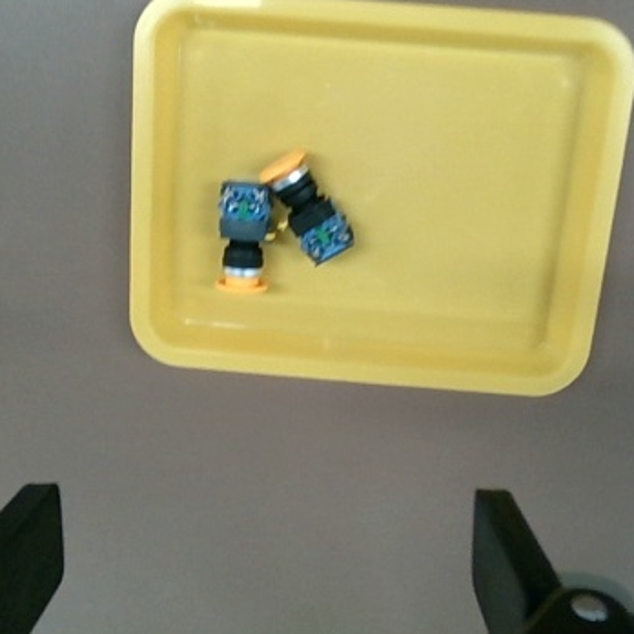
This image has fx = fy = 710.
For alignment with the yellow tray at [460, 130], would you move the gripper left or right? Right.
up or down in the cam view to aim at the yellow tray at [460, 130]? Up.
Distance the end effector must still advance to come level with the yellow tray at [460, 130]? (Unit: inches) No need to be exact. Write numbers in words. Fourteen inches.
